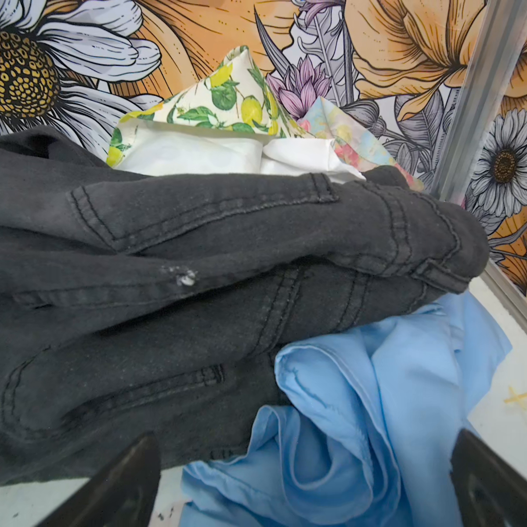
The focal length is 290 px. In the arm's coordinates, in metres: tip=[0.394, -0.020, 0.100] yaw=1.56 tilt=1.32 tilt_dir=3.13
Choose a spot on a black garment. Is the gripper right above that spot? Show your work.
Black garment: pixel (101, 299)
Going straight down, the gripper lands at: (299, 500)
Offset right in the image ≈ -0.083 m
Offset up in the image ≈ 0.048 m
Image right, in the arm's axes = (cos(yaw), sin(yaw)) = (cos(1.56), sin(1.56)) = (0.011, 1.000)
Image up, in the arm's axes = (-sin(yaw), cos(yaw)) = (-1.000, 0.011)
Move = offset right * image right + offset up * image up = -0.083 * (0.011, 1.000) + 0.048 * (-1.000, 0.011) = (-0.049, -0.082) m
New position = tip + move = (0.394, -0.020) + (-0.049, -0.082) = (0.345, -0.102) m
Distance to move = sqrt((-0.049)^2 + (-0.082)^2) = 0.096 m
Lined up (within 0.02 m)? 0.096 >= 0.02, so no
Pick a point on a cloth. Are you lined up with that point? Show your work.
Cloth: pixel (347, 458)
Going straight down, the gripper lands at: (299, 500)
Offset right in the image ≈ 0.021 m
Offset up in the image ≈ 0.012 m
Image right, in the arm's axes = (cos(yaw), sin(yaw)) = (cos(1.56), sin(1.56)) = (0.011, 1.000)
Image up, in the arm's axes = (-sin(yaw), cos(yaw)) = (-1.000, 0.011)
Move = offset right * image right + offset up * image up = 0.021 * (0.011, 1.000) + 0.012 * (-1.000, 0.011) = (-0.012, 0.021) m
New position = tip + move = (0.394, -0.020) + (-0.012, 0.021) = (0.382, 0.001) m
Distance to move = sqrt((-0.012)^2 + 0.021^2) = 0.024 m
Lined up (within 0.02 m)? 0.024 >= 0.02, so no
